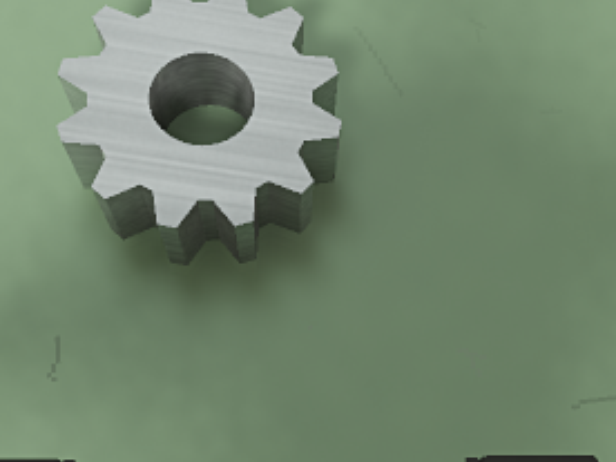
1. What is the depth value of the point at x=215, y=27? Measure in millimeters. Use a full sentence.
The range from the camera to the point at x=215, y=27 is 168 mm.
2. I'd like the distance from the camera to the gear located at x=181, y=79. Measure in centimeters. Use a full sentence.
From the lens, the gear located at x=181, y=79 is about 17.3 cm away.
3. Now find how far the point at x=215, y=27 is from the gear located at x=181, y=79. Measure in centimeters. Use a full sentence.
The distance from the gear located at x=181, y=79 to the point at x=215, y=27 is 1.1 cm.
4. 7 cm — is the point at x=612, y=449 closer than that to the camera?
no
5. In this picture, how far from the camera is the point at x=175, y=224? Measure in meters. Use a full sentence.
Relative to the camera, the point at x=175, y=224 sits at a depth of 0.156 m.
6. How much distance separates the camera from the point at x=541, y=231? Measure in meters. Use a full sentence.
The range from the camera to the point at x=541, y=231 is 0.176 m.
